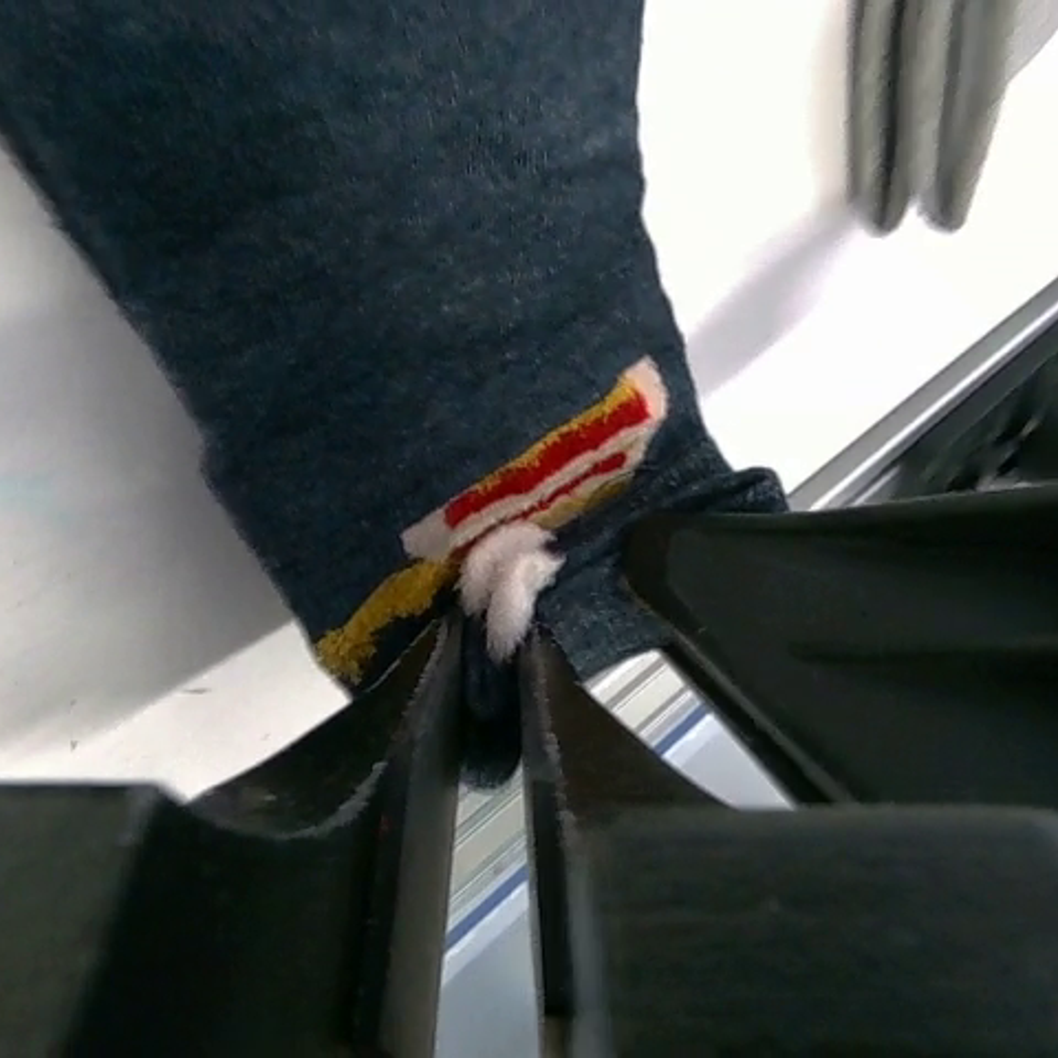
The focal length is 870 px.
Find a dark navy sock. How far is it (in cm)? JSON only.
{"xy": [360, 210], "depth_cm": 10.7}
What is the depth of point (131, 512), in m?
0.118
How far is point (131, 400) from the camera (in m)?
0.110
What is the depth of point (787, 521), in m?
0.142
